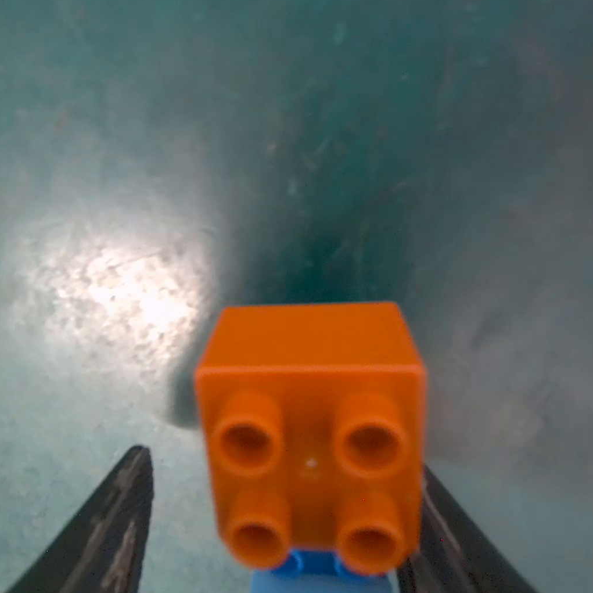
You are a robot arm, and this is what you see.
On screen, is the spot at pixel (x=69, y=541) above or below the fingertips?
Below
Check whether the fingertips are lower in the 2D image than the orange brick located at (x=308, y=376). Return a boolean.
True
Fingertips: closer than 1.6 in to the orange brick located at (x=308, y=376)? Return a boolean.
False
